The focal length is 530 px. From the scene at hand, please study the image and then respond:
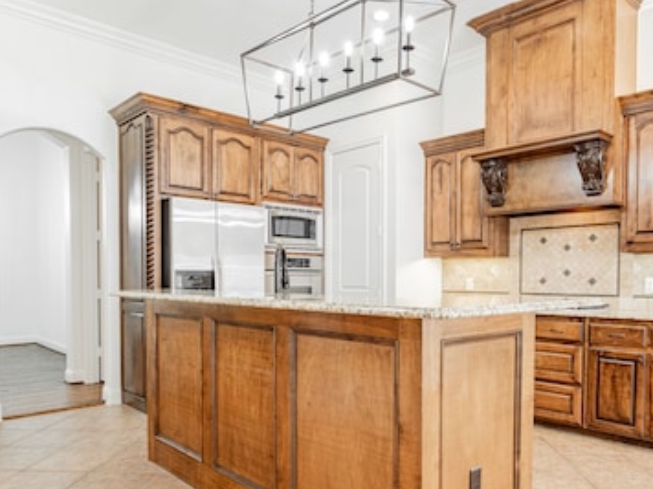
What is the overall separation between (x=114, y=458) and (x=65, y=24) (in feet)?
11.7

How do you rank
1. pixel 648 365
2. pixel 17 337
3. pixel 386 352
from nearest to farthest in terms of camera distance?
pixel 386 352
pixel 648 365
pixel 17 337

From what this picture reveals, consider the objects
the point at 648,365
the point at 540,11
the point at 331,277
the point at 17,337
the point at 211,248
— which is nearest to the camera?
the point at 648,365

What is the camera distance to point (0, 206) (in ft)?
28.4

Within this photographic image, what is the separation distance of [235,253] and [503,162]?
250 centimetres

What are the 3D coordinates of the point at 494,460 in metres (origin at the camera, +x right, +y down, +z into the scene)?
(0.63, 0.81, 1.89)

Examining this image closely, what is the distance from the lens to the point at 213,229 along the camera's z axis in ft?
15.9

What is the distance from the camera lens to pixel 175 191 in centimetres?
459

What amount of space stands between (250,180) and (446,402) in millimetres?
3816

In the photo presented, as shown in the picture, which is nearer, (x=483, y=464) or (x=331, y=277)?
(x=483, y=464)

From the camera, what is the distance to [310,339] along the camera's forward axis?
2046 mm

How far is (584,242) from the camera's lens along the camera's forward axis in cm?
423

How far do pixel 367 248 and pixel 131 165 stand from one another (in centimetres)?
233

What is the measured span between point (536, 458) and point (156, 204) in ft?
11.3

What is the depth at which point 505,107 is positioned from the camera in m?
4.22

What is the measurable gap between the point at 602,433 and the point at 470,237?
202cm

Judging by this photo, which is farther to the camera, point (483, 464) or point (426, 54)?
point (426, 54)

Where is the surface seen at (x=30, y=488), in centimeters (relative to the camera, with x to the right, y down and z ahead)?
(-158, 132, 285)

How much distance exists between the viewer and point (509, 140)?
4.18 metres

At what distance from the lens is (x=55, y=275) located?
8173mm

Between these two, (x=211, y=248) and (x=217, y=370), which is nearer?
(x=217, y=370)

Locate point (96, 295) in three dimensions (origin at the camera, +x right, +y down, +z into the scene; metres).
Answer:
(-2.40, 0.57, 5.73)

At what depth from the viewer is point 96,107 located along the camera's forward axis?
16.2 ft
